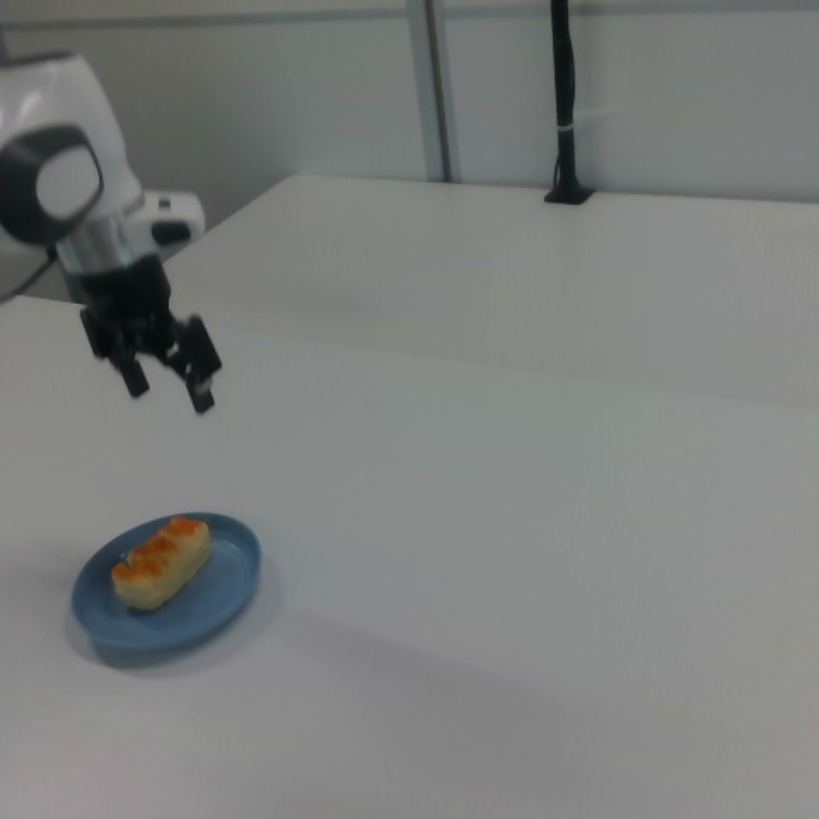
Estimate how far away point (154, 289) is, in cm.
93.7
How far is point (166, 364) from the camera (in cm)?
96.7
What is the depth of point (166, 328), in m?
0.952
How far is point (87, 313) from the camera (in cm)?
99.9
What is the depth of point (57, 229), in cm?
80.2
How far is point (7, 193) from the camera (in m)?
0.766
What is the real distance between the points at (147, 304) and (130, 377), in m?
0.128
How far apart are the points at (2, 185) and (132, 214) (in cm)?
14.1
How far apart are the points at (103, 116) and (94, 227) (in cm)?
9.2
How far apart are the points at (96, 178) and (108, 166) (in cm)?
3.8
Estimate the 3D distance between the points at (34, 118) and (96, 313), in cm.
20.0
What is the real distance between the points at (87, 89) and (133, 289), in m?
0.174
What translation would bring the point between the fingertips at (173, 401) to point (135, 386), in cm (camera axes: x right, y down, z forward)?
-4.1, -1.6, 1.3
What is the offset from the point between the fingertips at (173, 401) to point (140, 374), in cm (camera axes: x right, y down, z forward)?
-3.7, -2.8, 1.6
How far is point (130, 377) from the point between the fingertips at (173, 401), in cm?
5.0
